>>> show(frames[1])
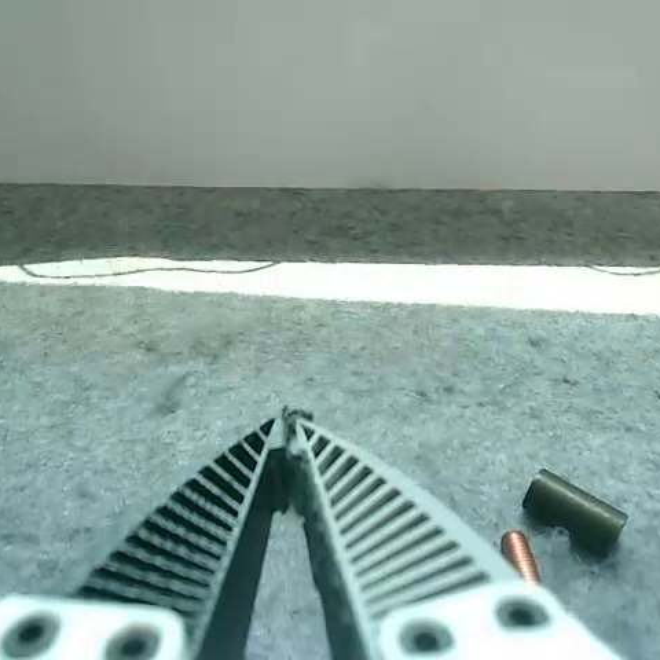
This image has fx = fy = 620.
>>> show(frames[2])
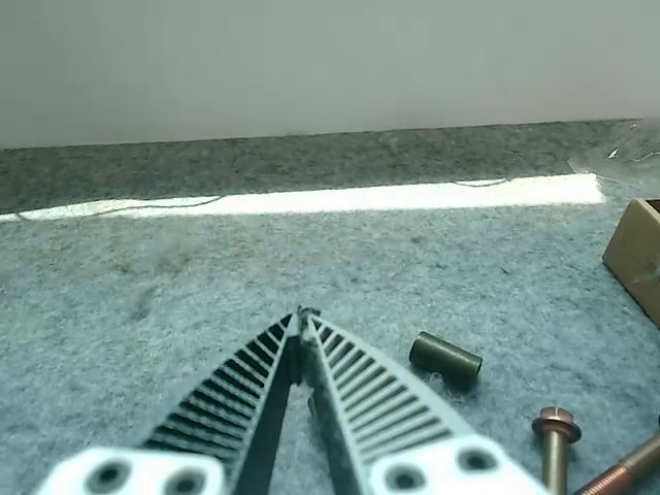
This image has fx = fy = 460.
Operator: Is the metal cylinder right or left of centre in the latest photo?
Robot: right
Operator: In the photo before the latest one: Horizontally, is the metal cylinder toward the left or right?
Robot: right
